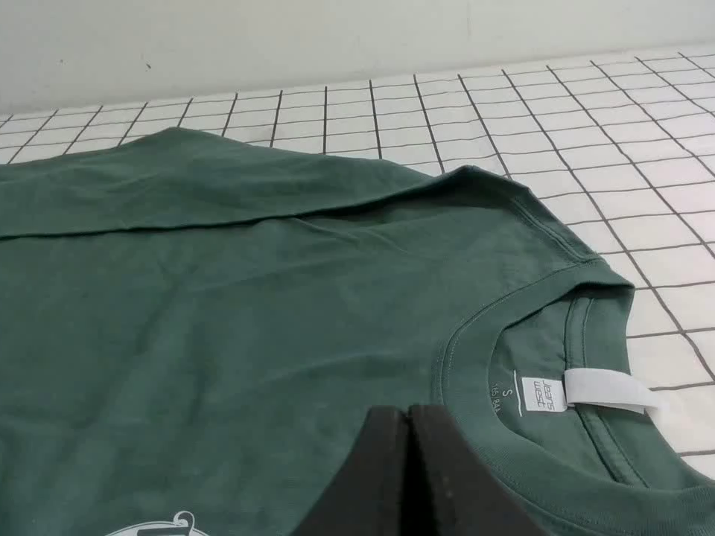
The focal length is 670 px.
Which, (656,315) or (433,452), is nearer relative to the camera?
(433,452)

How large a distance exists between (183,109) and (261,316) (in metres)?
0.394

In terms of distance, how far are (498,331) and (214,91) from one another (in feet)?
1.664

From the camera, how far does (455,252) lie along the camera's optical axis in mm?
432

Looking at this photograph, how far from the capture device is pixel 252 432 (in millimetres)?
320

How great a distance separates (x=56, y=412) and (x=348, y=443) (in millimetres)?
151

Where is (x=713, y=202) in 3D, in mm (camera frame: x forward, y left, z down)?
(454, -242, -44)

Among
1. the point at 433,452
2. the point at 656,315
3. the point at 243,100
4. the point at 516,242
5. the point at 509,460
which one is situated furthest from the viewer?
the point at 243,100

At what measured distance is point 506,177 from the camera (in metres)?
0.467

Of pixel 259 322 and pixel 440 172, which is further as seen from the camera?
pixel 440 172

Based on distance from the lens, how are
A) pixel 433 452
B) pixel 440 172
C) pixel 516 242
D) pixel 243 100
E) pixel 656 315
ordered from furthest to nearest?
pixel 243 100 > pixel 440 172 > pixel 516 242 > pixel 656 315 > pixel 433 452

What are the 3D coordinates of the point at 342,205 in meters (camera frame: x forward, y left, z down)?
(0.485, 0.011, -0.045)

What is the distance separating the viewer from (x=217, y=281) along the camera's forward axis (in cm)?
43.0

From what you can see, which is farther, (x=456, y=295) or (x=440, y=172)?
(x=440, y=172)

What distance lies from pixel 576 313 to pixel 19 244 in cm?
38.7

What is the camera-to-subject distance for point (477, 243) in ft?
1.443

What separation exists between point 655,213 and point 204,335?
30.4cm

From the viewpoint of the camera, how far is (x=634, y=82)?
661 mm

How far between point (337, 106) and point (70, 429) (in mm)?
441

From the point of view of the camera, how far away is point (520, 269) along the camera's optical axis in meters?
0.408

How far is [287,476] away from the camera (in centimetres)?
29.6

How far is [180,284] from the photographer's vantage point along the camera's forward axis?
1.414 ft

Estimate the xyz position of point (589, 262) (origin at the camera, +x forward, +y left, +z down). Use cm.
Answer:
(39.2, -13.6, -0.3)
